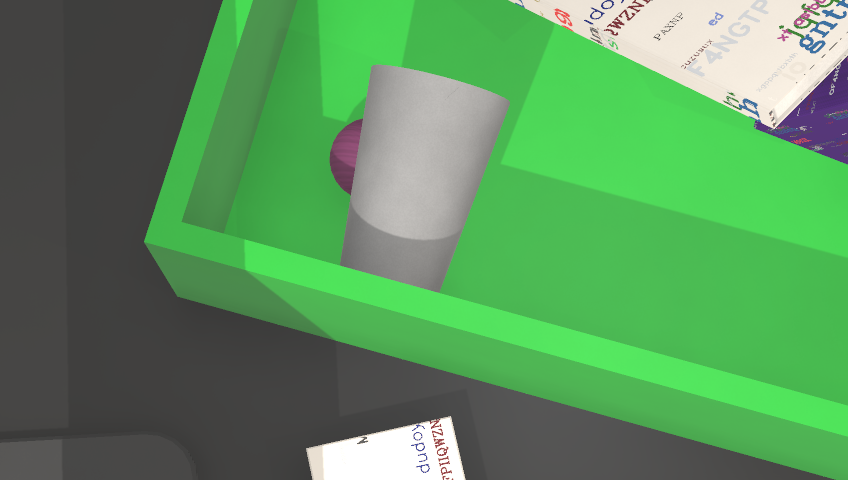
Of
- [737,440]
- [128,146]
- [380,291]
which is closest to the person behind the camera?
[380,291]

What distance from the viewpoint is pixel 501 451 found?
3.045 ft

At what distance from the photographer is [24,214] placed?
0.957 m

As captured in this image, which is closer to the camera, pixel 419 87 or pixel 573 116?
pixel 419 87

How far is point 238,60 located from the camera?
86.3 centimetres

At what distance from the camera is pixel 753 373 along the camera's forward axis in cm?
93.5

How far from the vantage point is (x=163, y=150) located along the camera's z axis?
0.965 m

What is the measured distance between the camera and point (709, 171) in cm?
96.1

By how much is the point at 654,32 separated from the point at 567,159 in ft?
0.434

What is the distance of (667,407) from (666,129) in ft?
0.567

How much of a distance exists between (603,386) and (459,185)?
11.8cm

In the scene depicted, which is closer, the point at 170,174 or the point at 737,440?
the point at 170,174

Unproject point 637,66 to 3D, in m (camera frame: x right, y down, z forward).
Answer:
(0.114, -0.093, 0.975)

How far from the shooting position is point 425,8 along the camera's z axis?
0.982 meters

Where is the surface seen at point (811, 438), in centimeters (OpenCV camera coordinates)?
(17.8, 9.1, 83.8)

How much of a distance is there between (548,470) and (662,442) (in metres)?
0.060

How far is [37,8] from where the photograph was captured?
98.4cm
